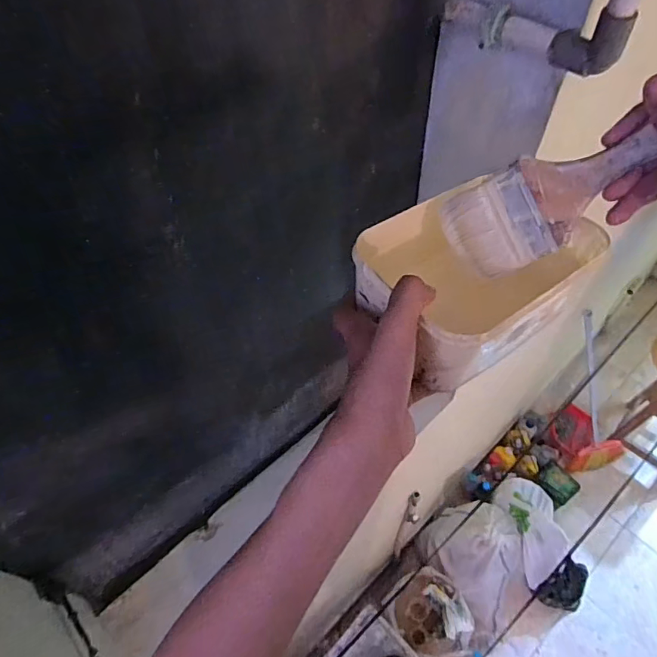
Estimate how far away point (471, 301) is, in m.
0.369
